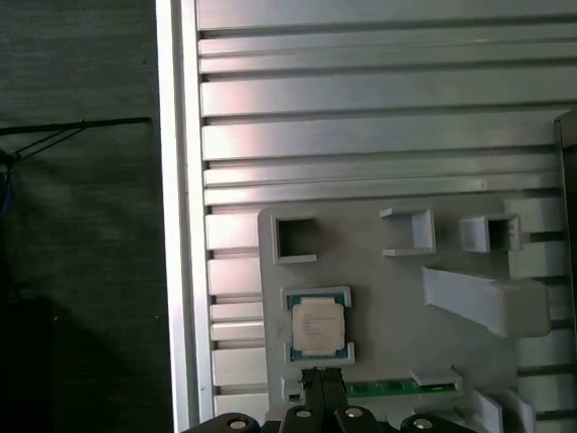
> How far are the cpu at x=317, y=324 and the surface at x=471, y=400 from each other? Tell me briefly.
It's about 0.151 meters.
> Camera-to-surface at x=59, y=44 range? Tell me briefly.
The depth is 1.257 meters.
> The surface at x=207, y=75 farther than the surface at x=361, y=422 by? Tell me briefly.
Close to 0.265 meters.
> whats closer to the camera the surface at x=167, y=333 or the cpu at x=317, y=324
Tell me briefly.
Looks like the cpu at x=317, y=324.
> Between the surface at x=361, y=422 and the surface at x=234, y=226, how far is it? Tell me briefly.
About 0.265 meters.
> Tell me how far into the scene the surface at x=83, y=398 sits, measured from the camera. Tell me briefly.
I'd say 1.159 meters.
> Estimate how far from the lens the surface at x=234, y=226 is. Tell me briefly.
It's about 0.356 meters away.
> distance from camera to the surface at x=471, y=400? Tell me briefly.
That's 0.335 meters.
